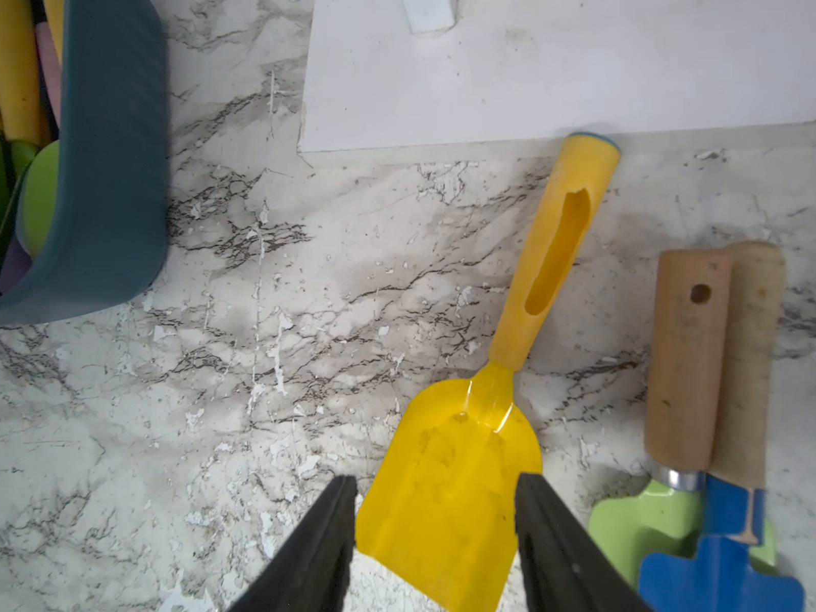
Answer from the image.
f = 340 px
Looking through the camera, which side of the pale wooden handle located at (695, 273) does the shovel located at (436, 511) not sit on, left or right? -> right
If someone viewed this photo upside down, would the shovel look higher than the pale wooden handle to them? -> yes
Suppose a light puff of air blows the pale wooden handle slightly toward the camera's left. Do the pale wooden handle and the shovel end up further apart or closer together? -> closer together
